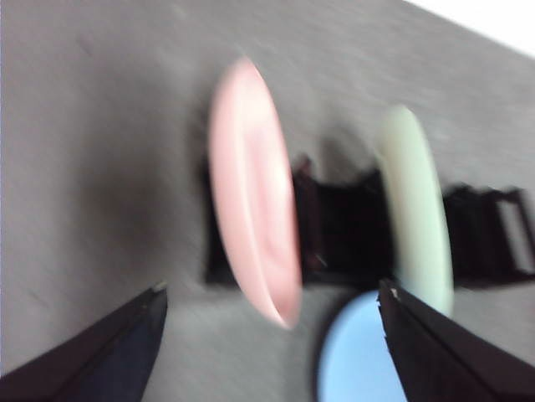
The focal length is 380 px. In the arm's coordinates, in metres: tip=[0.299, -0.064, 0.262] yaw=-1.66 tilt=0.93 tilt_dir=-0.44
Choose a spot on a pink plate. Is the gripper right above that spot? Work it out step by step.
Pink plate: pixel (266, 219)
Spot straight below the gripper: (157, 363)
Gap right in the image ≈ 0.082 m
Gap up in the image ≈ 0.132 m
Image right, in the arm's axes = (cos(yaw), sin(yaw)) = (cos(-1.66), sin(-1.66)) = (-0.089, -0.996)
Image up, in the arm's axes = (-sin(yaw), cos(yaw)) = (0.996, -0.089)
Move = gap right × image right + gap up × image up = 0.082 × (-0.089, -0.996) + 0.132 × (0.996, -0.089) = (0.124, -0.093) m
Goal = tip + move = (0.299, -0.064) + (0.124, -0.093) = (0.423, -0.157) m
Distance to move = √(0.124² + (-0.093)²) = 0.155 m
Lined up (within 0.02 m)? 0.155 ≥ 0.02, so no
